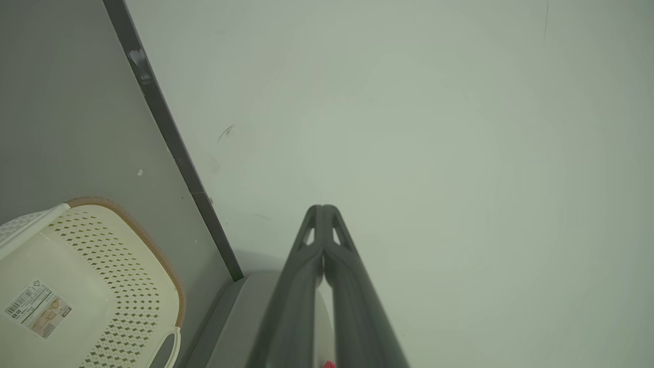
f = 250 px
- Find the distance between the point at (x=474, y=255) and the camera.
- ~66.6 centimetres
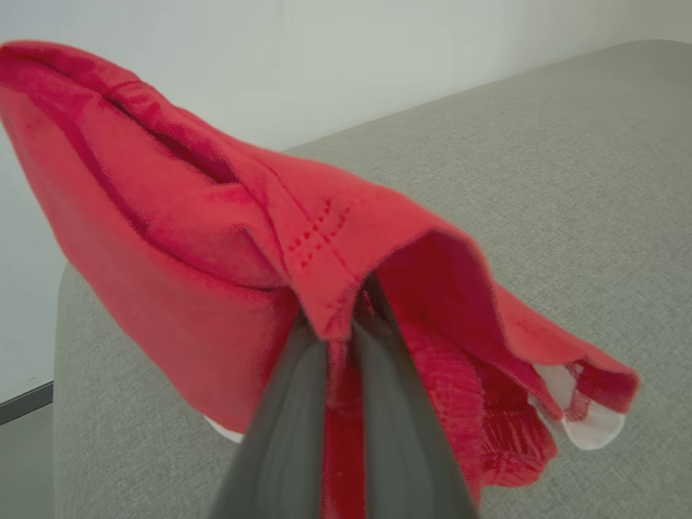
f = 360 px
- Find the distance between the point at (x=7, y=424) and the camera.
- ~47.4 centimetres
